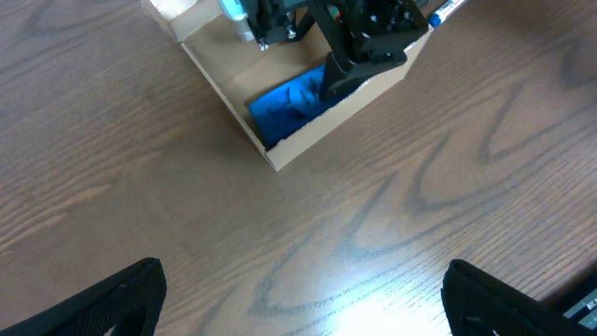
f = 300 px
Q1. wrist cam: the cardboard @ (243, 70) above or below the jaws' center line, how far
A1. Up 0.016m

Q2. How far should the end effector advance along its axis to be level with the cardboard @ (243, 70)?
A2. 0.325m

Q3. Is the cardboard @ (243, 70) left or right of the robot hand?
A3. Left

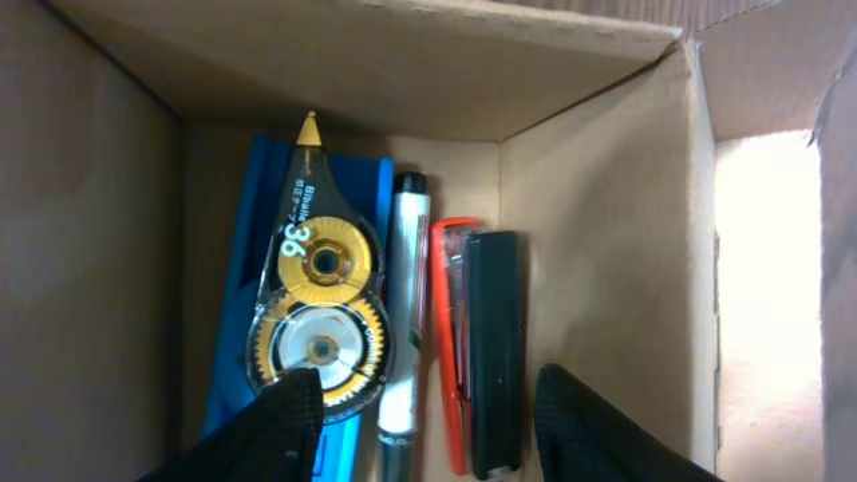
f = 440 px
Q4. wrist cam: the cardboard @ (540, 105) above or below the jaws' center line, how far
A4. Up 0.052m

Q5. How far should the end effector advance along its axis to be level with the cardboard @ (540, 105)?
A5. 0.076m

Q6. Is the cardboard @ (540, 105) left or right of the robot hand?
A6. Right

